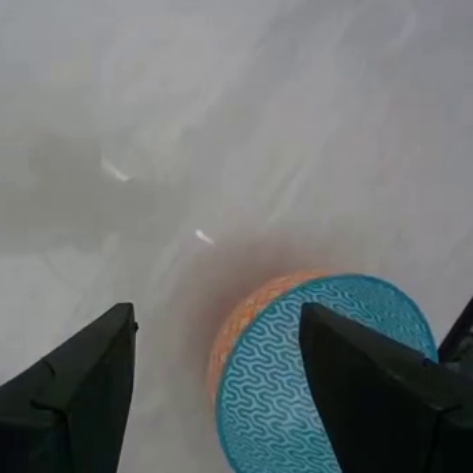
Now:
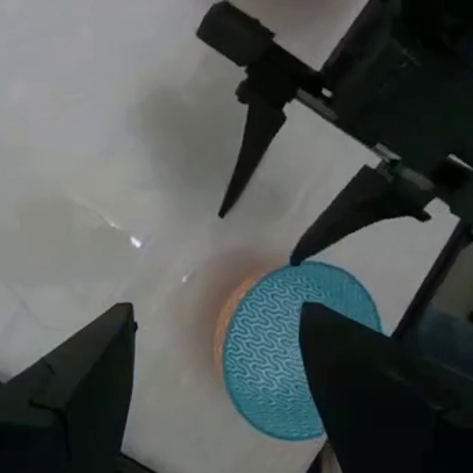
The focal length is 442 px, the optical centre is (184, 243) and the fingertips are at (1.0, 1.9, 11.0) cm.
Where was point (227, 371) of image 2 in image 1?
[225, 405]
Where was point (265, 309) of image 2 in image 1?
[278, 323]
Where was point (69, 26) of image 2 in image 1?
out of view
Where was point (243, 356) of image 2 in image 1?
[249, 383]
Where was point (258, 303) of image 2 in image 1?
[270, 317]
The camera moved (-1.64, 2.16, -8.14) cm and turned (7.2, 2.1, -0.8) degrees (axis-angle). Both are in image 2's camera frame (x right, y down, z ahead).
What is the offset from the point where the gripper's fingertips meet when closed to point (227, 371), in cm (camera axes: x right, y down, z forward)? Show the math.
In image 1: (225, 405)
Lens distortion: small
Without the rotation = (225, 405) rotated by (-7.2, -2.1, 0.8) degrees = (208, 471)
Disparity in y = 471 - 371 = 100 px
Pixels from centre = 471 - 243 = 228 px
Depth = (focal length * move down - pixels from centre * move ahead) / disparity = (442 * 2.16 - 228 * (-8.14)) / 100 = (954.72 - (-1855.92)) / 100 = 2810.64 / 100 = 28.1 cm
Right of the camera = (x - centre x) * depth / focal length = (227 - 184) * 28.1 / 442 = 2.7 cm
Down from the camera = (y - centre y) * depth / focal length = (371 - 243) * 28.1 / 442 = 8.1 cm
Offset = (right, down, depth) - fingertips = (2.7, 8.1, 28.1) - (1.0, 1.9, 11.0) = (1.7, 6.2, 17.1) cm
Between the fingers? no
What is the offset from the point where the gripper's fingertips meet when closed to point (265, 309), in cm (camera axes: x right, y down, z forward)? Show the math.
In image 1: (278, 323)
Lens distortion: small
Without the rotation = (278, 323) rotated by (-7.2, -2.1, 0.8) degrees = (262, 382)
Disparity in y = 382 - 309 = 73 px
Pixels from centre = 382 - 243 = 139 px
Depth = (focal length * move down - pixels from centre * move ahead) / disparity = (442 * 2.16 - 139 * (-8.14)) / 73 = (954.72 - (-1131.46)) / 73 = 2086.18 / 73 = 28.6 cm
Right of the camera = (x - centre x) * depth / focal length = (265 - 184) * 28.6 / 442 = 5.2 cm
Down from the camera = (y - centre y) * depth / focal length = (309 - 243) * 28.6 / 442 = 4.3 cm
Offset = (right, down, depth) - fingertips = (5.2, 4.3, 28.6) - (1.0, 1.9, 11.0) = (4.2, 2.4, 17.6) cm
Between the fingers? no
